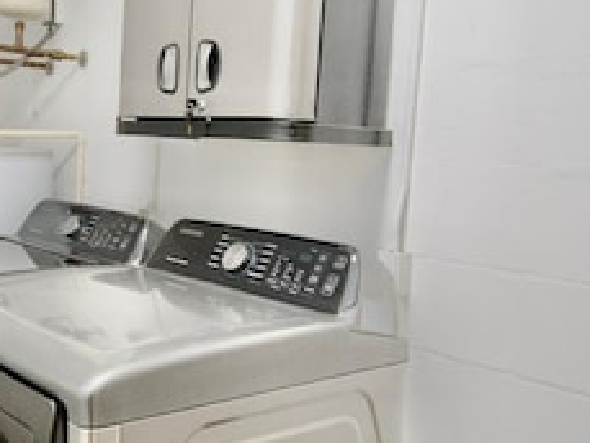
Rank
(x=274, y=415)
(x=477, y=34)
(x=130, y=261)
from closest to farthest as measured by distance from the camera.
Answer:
1. (x=274, y=415)
2. (x=477, y=34)
3. (x=130, y=261)

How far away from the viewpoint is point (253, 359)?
1205 mm

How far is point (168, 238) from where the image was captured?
183 centimetres

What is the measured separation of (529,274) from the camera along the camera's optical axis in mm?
1410

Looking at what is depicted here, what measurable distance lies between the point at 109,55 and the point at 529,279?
1.51 metres

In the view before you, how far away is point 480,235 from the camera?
1.48 meters

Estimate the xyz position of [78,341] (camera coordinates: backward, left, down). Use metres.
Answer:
(-1.15, 0.34, 0.19)

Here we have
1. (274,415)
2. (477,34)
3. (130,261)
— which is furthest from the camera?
(130,261)

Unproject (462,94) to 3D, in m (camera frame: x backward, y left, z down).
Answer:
(-1.50, -0.31, -0.24)

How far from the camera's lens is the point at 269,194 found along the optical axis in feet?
6.03

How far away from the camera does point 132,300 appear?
1.47 metres

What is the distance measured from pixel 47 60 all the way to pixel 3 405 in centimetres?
175

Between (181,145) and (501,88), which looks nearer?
(501,88)

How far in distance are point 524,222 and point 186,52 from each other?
753 mm

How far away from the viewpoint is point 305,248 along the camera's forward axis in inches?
61.4

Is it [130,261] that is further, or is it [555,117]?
[130,261]

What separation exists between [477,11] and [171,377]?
899mm

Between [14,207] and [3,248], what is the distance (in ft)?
0.83

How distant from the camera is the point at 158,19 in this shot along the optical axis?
1679 mm

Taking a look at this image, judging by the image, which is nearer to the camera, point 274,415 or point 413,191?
point 274,415

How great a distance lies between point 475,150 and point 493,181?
70 mm

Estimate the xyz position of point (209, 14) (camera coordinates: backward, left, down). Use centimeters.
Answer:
(-155, 18, -42)

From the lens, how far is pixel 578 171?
1.35 meters
